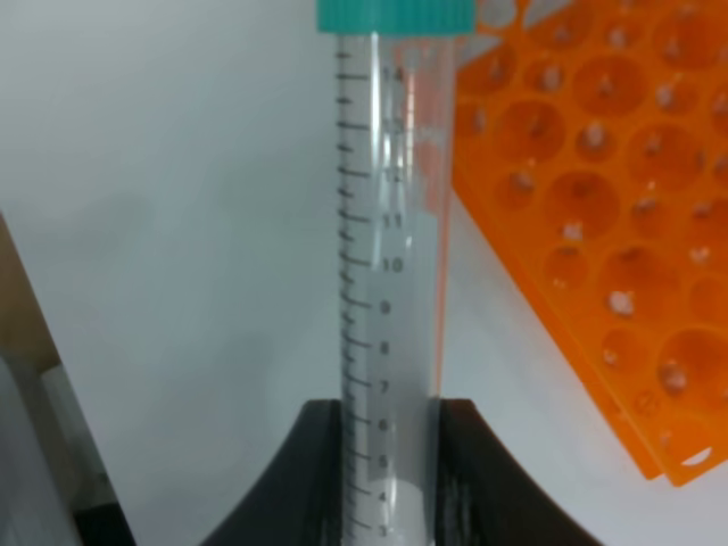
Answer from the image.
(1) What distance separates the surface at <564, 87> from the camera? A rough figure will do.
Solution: 26 centimeters
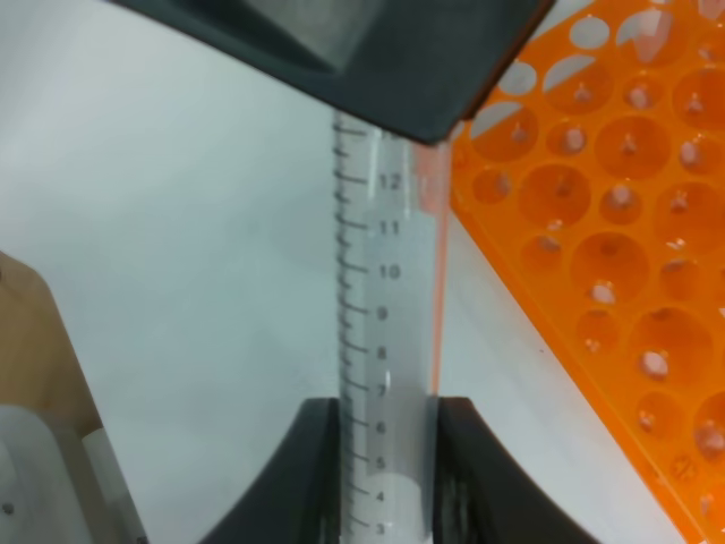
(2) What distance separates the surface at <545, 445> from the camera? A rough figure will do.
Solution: 29 centimeters
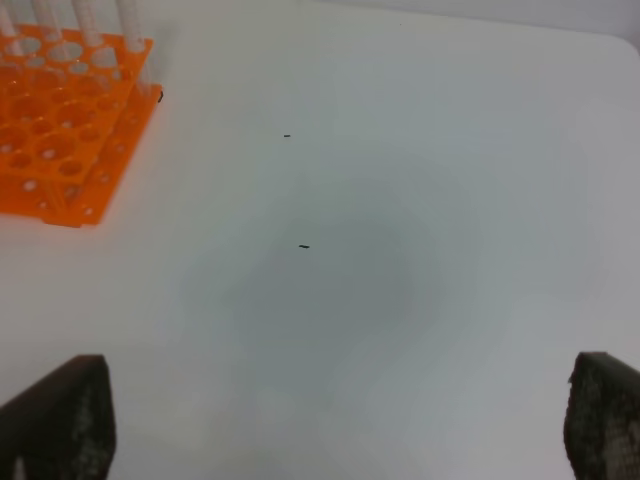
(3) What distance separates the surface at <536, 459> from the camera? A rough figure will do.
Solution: 37 centimeters
